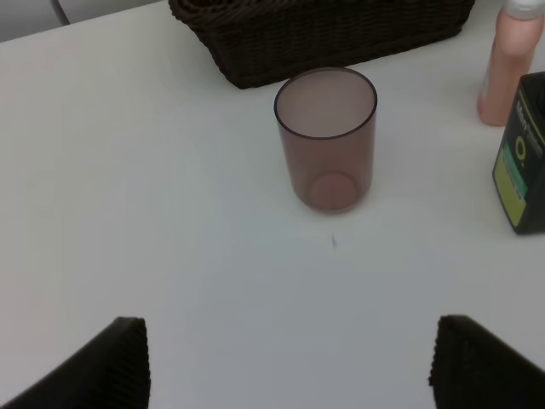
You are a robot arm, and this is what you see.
Scanning the photo bottom row first and moving up, which gets encountered later, the translucent pinkish cup or the pink bottle seen at x=519, y=25? Answer in JSON.
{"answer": "the pink bottle"}

If you crop this photo from the bottom edge upward, is the pink bottle seen at x=519, y=25 the last of the two to be cut away, compared with the translucent pinkish cup? Answer in JSON.
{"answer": "yes"}

Wiping the photo from its left edge toward its right edge, which gets reached sooner, the pink bottle seen at x=519, y=25 or the translucent pinkish cup? Answer in JSON.
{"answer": "the translucent pinkish cup"}

Which way, left or right in the image, would the pink bottle seen at x=519, y=25 be shoved if the translucent pinkish cup were pushed straight into it? Answer in JSON.
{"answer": "right"}

